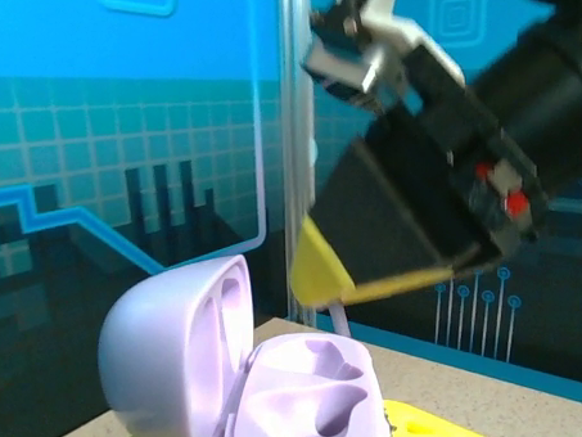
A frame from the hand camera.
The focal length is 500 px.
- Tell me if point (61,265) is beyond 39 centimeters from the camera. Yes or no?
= Yes.
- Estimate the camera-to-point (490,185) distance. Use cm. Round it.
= 15
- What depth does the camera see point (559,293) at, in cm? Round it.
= 65
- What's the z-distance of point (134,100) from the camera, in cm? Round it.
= 62
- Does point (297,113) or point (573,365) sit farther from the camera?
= point (297,113)
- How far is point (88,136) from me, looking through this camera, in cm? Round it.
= 58
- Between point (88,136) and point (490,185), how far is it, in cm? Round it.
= 52
